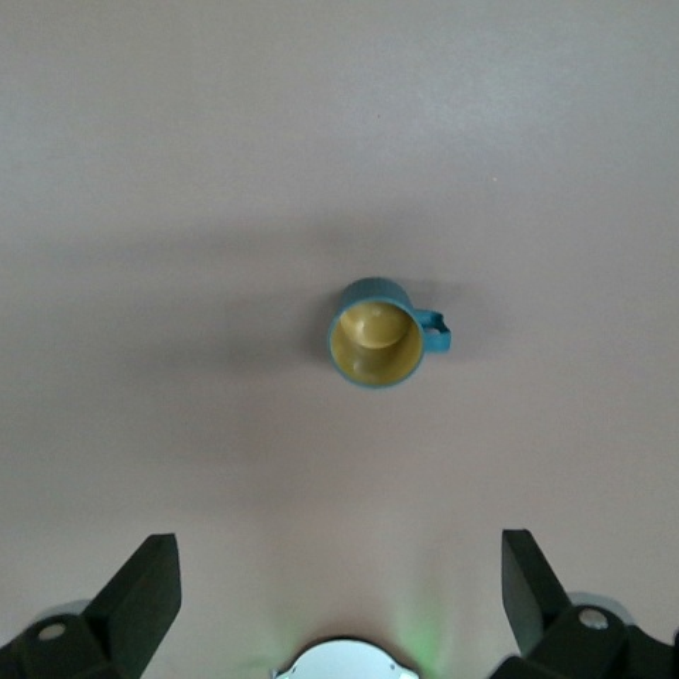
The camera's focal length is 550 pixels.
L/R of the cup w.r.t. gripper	Right.
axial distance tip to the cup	39 cm.
